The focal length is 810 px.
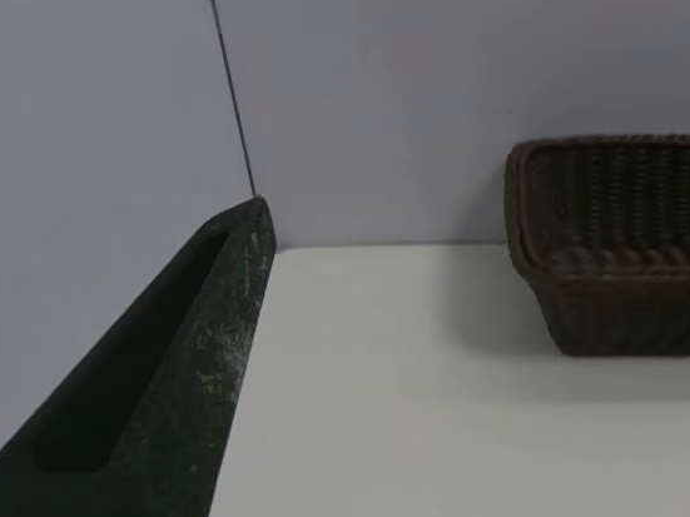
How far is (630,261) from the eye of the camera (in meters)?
0.651

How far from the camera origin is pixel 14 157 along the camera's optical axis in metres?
0.428

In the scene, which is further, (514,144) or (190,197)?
(514,144)

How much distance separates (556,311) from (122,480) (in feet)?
1.650

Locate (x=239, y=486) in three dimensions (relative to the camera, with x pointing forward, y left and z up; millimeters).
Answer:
(538, 63, -145)

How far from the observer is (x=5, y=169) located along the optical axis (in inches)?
16.52

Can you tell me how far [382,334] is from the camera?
643 millimetres

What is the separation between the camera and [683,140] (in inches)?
24.74

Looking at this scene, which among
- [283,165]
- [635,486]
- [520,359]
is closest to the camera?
[635,486]

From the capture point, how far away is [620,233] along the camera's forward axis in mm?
670

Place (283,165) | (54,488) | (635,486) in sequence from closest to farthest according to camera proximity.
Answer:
1. (54,488)
2. (635,486)
3. (283,165)

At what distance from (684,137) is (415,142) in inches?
8.97

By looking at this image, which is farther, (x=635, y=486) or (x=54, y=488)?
(x=635, y=486)

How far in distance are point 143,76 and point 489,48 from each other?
25.9cm

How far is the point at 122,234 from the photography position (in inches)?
20.66

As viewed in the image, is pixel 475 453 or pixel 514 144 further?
pixel 514 144

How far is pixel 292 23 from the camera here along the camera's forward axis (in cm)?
65.2

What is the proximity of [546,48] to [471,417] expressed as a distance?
296 mm

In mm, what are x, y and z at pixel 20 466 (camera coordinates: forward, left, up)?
(81, 29, -19)

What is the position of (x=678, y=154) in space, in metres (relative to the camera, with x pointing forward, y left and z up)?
(0.633, -0.276, 0.087)

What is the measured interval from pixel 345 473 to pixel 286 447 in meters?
0.050

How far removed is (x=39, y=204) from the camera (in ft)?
1.456

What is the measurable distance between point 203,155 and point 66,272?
0.198 meters
